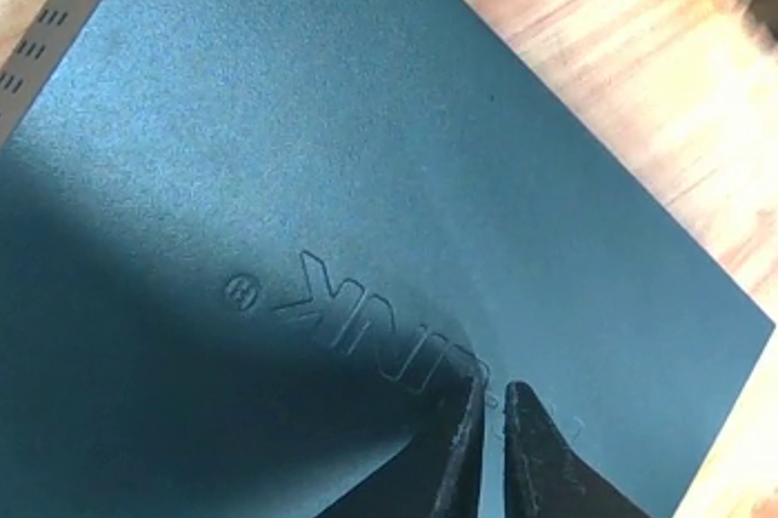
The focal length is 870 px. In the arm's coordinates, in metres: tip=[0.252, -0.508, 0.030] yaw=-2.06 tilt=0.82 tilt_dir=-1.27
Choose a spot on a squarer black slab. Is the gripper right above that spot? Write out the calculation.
Squarer black slab: at (276, 198)
Going straight down, the gripper lands at: (463, 396)
Offset right in the picture: about -0.032 m
Offset up in the picture: about 0.039 m
Picture right, in the arm's axes = (cos(yaw), sin(yaw)) = (cos(-2.06), sin(-2.06)) = (-0.470, -0.883)
Picture up, in the arm's axes = (-sin(yaw), cos(yaw)) = (0.883, -0.470)
Move = offset right * picture right + offset up * picture up = -0.032 * (-0.470, -0.883) + 0.039 * (0.883, -0.470) = (0.049, 0.010) m
Goal = tip + move = (0.252, -0.508) + (0.049, 0.010) = (0.301, -0.498) m
Distance to move = sqrt(0.049^2 + 0.010^2) = 0.050 m
Lined up (within 0.02 m)? 0.050 >= 0.02, so no
